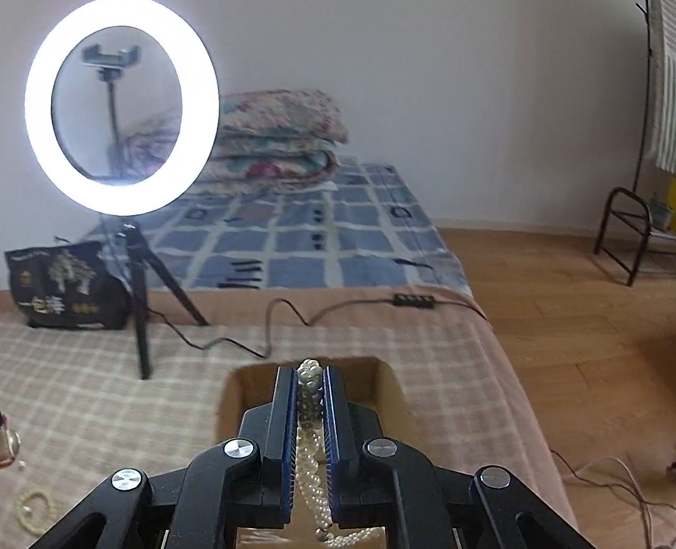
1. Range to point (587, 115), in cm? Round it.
Estimated at 138 cm.
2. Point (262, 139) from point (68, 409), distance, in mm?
About 912 mm apart.
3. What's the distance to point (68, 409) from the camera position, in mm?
348 mm.
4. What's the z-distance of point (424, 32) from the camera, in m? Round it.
Around 1.26 m.
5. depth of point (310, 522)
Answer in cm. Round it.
27 cm or so.
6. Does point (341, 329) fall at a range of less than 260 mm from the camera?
No
